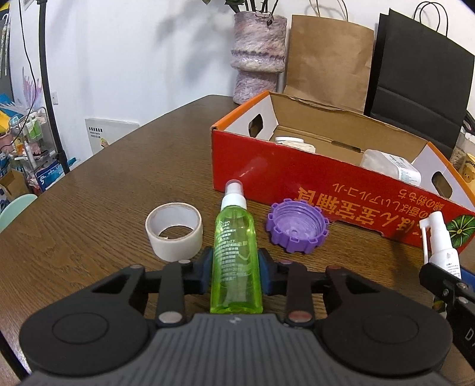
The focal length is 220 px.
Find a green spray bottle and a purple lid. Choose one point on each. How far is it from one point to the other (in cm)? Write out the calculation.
Green spray bottle: at (236, 237), depth: about 14.4 cm
Purple lid: at (297, 225), depth: about 18.4 cm
Offset in the image plane: about 5.3 cm
Depth offset = 18.4 - 14.4 = 4.0 cm
Total distance = sqrt(offset in the image plane^2 + depth offset^2) = sqrt(5.3^2 + 4.0^2) = 6.6 cm
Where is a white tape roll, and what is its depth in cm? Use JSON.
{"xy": [174, 230], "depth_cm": 18.9}
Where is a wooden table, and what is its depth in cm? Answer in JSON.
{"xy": [104, 184], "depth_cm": 23.8}
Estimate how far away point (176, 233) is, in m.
0.187
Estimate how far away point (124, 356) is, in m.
0.039
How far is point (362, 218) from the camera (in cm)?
19.0
